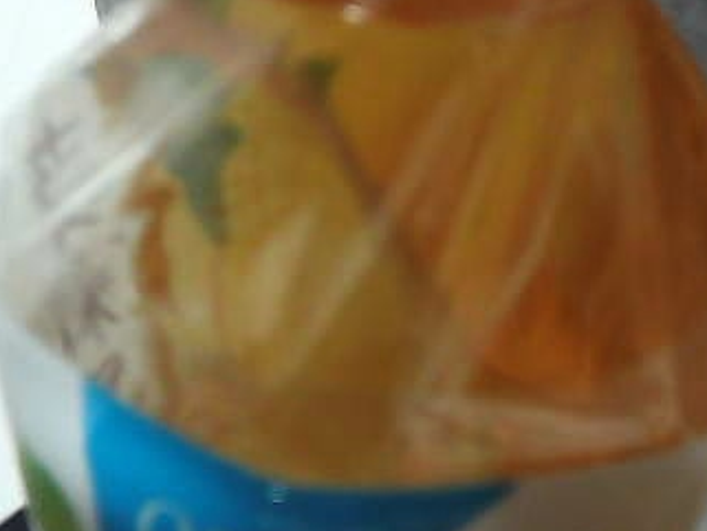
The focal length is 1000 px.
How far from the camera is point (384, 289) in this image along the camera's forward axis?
221 millimetres

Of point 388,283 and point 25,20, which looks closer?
point 388,283

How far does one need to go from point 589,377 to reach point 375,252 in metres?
0.054

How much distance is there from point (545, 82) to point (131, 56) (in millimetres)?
134

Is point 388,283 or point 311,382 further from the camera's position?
point 388,283

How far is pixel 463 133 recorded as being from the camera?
0.768 feet

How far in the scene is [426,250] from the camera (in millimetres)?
229

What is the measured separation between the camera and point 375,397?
187 mm

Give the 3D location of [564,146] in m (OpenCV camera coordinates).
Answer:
(0.049, -0.028, 0.232)

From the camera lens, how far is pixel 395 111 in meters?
0.239

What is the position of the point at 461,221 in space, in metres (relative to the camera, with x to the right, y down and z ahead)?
(0.025, -0.010, 0.228)

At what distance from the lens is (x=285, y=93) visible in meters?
0.238

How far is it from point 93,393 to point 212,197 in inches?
5.95

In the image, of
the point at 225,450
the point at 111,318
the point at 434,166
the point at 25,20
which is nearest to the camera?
the point at 225,450

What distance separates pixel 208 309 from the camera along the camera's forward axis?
0.201 m

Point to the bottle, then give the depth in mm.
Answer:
[397,265], 227 mm

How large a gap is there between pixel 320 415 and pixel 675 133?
0.395 feet

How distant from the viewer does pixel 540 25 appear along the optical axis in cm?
25.1
